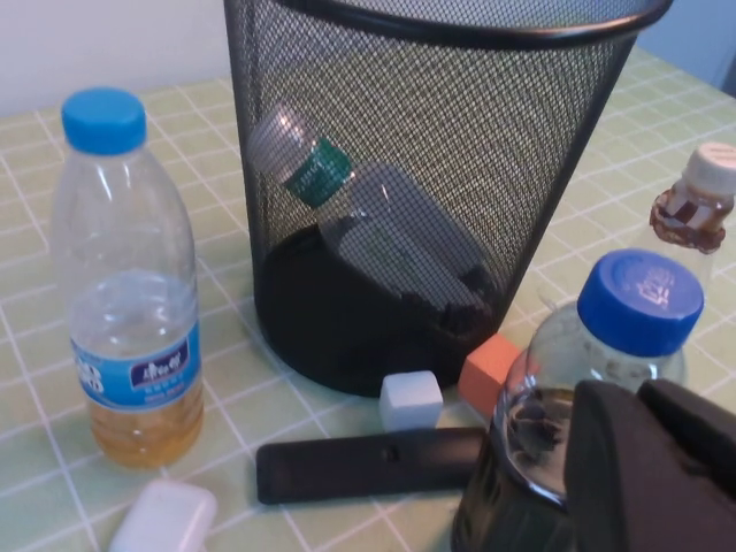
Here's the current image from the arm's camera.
[request] quick q: the white-and-green-label bottle located at (381, 247) farther from cam than the checked cloth located at (35, 381)? Write 1 for yes and 0 for no.
[reply] 0
[request] quick q: the surface at (255, 528) farther from cam than the surface at (512, 346)? Write 1 for yes and 0 for no.
[reply] 0
[request] quick q: the surface at (411, 409) farther from cam than the surface at (591, 125)? Write 1 for yes and 0 for no.
[reply] 1
[request] Would you say the surface at (30, 507) sits under 49 cm away from the camera? Write 1 for yes and 0 for no.
[reply] 1
[request] What depth would a depth sensor at the camera report for the surface at (137, 503)? Measure in centimeters.
[reply] 36.7
[request] depth of the surface at (200, 504)
Measure in centimeters.
[reply] 37.0
